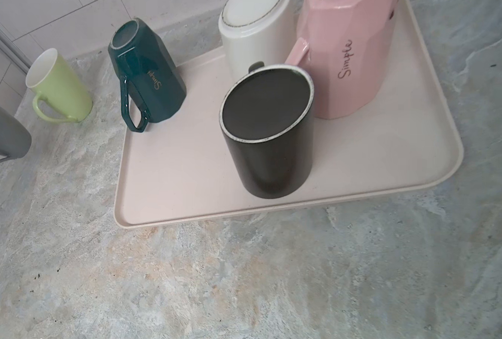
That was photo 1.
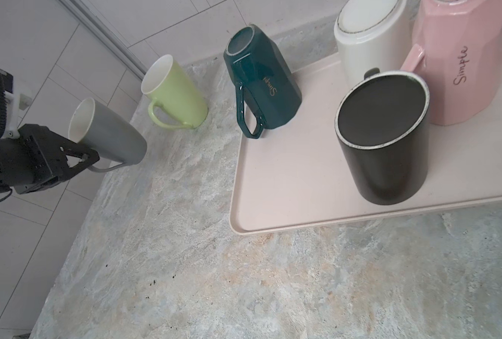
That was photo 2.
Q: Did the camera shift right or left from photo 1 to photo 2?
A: left
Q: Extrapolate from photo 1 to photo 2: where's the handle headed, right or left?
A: right
